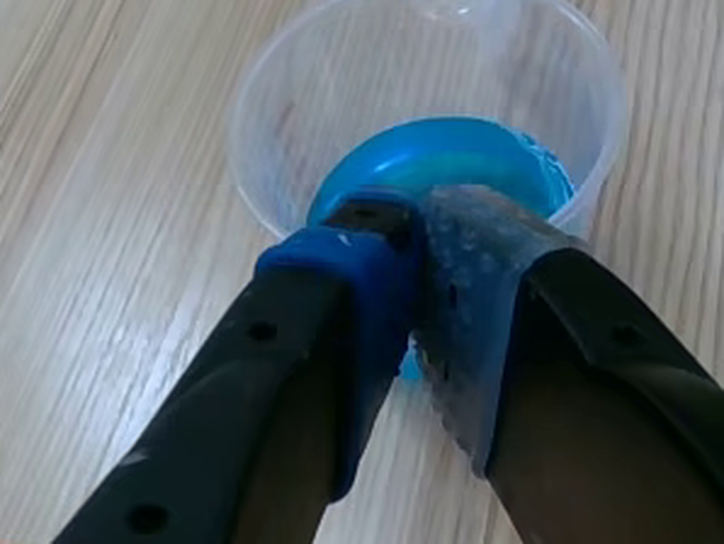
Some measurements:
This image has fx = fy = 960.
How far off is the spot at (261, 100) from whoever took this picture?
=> ~23.9 centimeters
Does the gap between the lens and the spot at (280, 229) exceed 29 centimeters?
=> no
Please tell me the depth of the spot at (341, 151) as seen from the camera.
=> ~27.7 centimeters
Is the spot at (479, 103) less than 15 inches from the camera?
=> yes
